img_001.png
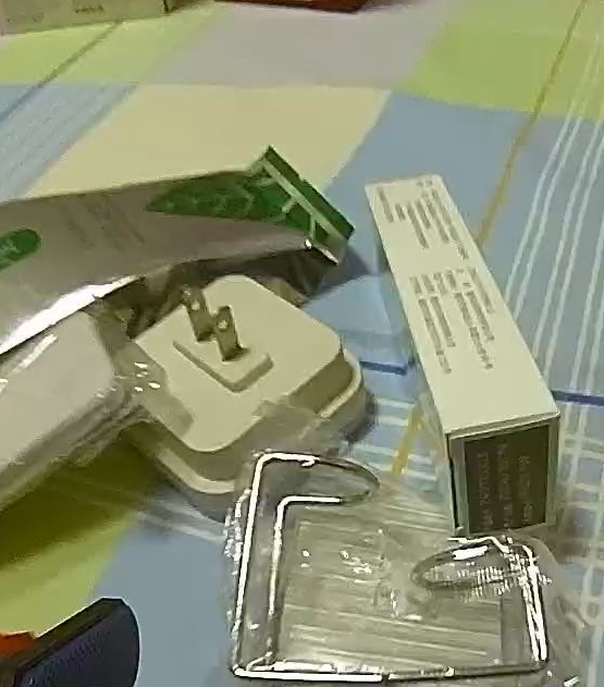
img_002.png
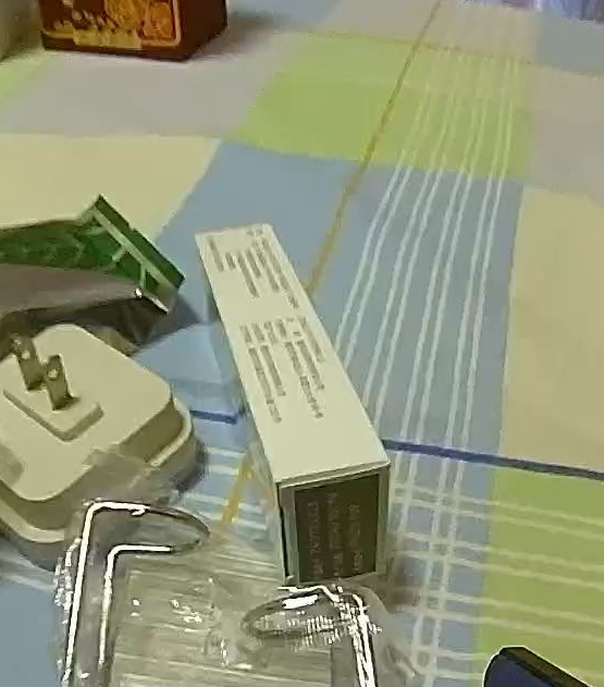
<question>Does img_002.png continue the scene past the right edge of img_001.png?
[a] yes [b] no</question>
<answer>[a] yes</answer>
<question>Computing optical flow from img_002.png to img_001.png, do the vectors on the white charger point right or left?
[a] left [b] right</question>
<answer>[b] right</answer>
